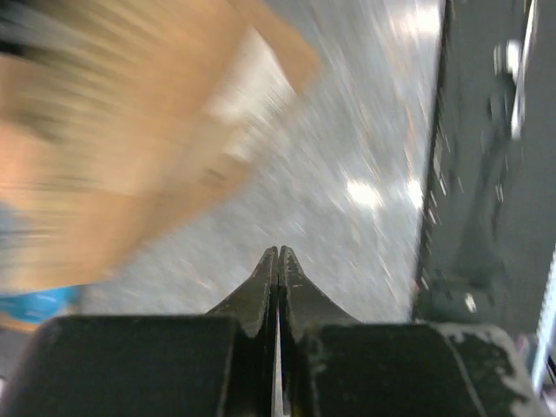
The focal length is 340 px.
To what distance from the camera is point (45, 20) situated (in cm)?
13.0

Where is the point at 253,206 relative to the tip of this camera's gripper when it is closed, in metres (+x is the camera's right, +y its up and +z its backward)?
(-0.034, 0.023, -0.254)

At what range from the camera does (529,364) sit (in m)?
0.36

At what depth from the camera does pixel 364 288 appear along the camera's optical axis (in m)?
0.39

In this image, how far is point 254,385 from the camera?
0.187ft

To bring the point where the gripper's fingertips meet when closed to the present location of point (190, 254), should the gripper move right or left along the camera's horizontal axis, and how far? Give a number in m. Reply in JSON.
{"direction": "left", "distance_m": 0.119}

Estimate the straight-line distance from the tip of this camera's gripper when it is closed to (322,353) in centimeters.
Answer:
11.8

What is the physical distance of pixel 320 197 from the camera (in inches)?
14.88

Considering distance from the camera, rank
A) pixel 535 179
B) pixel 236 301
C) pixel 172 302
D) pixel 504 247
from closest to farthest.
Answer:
pixel 236 301, pixel 535 179, pixel 504 247, pixel 172 302

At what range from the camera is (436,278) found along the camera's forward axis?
36.6 cm

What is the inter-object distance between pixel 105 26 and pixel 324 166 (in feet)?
0.83

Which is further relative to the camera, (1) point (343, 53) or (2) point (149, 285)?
(2) point (149, 285)

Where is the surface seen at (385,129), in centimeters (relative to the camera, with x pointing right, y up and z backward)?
(10.2, 8.0, -34.1)

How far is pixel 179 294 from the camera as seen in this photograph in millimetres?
468

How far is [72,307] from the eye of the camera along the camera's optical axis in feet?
1.67

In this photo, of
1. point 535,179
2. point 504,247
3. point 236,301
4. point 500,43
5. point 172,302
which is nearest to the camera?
point 236,301

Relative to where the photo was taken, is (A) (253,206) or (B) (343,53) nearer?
(B) (343,53)

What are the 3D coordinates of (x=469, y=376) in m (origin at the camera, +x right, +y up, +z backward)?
(0.017, -0.015, -0.030)

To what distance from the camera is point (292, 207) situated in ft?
1.28

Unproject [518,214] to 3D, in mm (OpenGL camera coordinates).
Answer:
(228, -4, -327)

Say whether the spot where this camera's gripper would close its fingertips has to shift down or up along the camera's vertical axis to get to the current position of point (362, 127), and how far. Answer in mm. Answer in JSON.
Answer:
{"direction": "up", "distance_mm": 103}

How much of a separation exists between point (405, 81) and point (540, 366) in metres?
0.33

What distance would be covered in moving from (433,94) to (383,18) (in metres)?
0.09

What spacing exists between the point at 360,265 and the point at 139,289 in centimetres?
31.5

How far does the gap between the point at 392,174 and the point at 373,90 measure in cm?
8.6

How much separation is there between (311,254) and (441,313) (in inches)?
6.08
